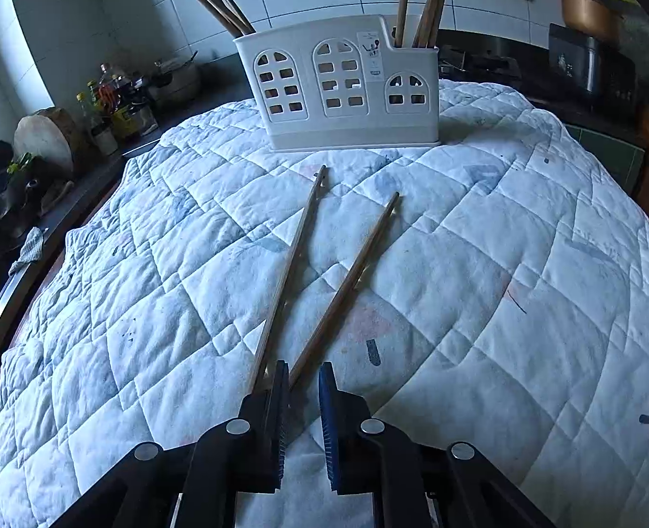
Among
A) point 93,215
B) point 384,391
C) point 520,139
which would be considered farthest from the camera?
point 93,215

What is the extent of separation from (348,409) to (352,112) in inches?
10.72

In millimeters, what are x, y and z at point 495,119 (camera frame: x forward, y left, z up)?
(330, -239, 206)

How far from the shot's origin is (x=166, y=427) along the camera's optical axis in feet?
0.416

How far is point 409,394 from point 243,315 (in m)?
0.105

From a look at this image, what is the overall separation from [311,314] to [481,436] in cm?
11.1

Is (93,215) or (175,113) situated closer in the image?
(93,215)

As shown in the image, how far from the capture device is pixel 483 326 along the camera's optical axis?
143 millimetres

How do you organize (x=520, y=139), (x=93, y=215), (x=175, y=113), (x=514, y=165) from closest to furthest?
(x=514, y=165) < (x=520, y=139) < (x=93, y=215) < (x=175, y=113)

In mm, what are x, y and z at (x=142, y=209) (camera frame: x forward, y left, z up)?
(306, 215, 71)

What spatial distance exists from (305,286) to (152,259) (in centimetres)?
15.1

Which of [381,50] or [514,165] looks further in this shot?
[514,165]

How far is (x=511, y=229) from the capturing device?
188mm

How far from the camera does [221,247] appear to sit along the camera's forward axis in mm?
222

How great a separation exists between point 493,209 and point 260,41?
25.6 centimetres

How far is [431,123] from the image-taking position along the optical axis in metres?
0.270

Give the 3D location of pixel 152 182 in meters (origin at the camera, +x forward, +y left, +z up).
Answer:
(0.365, 0.242, 0.125)

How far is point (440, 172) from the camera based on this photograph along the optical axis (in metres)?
0.249

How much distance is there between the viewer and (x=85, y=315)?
20.1 cm

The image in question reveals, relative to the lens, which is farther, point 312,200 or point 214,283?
point 312,200

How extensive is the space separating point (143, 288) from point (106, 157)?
79.0 cm

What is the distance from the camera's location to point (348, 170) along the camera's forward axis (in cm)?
26.8

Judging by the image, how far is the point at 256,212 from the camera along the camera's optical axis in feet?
0.800
